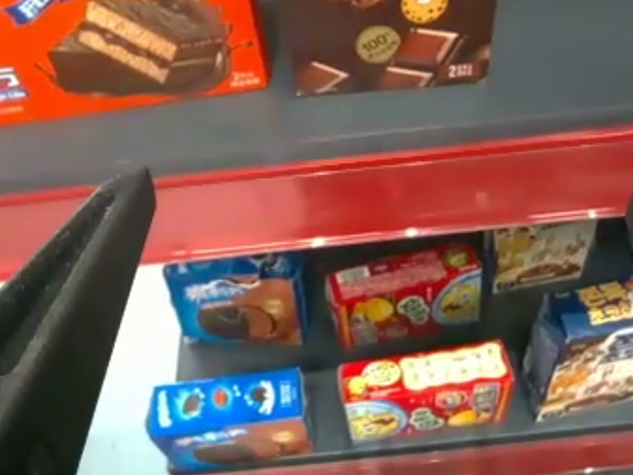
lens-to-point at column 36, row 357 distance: 8 cm.
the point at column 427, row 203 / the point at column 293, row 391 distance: 23 cm.
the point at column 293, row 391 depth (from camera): 38 cm.
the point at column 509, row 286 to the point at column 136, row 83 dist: 35 cm.
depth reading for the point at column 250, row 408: 38 cm.
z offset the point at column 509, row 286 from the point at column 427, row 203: 28 cm.
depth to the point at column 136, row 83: 19 cm.
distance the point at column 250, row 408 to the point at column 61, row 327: 31 cm.
